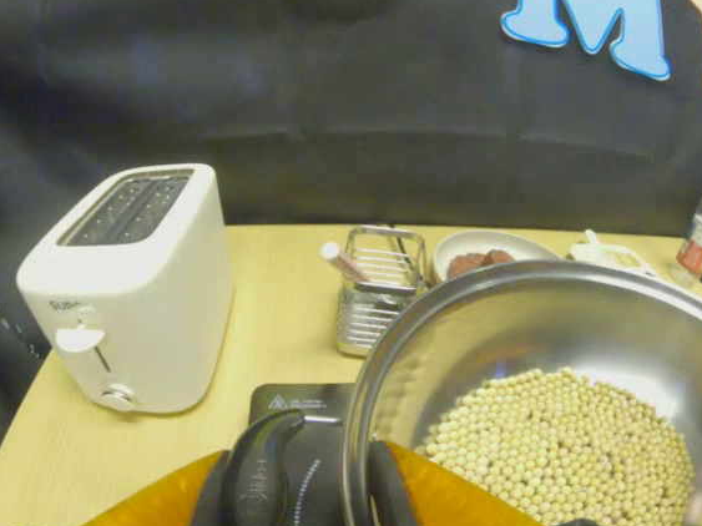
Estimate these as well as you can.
**Question:** Estimate depth: the spot at (231,426).
**Answer:** about 321 mm

**Question:** Estimate depth: the spot at (213,51).
**Answer:** about 432 mm

**Question:** Estimate depth: the spot at (368,77).
**Answer:** about 496 mm

**Question:** Estimate depth: the spot at (141,223).
**Answer:** about 297 mm

**Question:** Estimate depth: the spot at (591,130).
**Answer:** about 569 mm

**Question:** Estimate depth: the spot at (268,51).
**Answer:** about 448 mm

**Question:** Depth estimate for the spot at (387,359), please.
**Answer:** about 172 mm

**Question:** Let me check the distance from the spot at (141,223) to the spot at (268,51).
**Answer:** about 325 mm

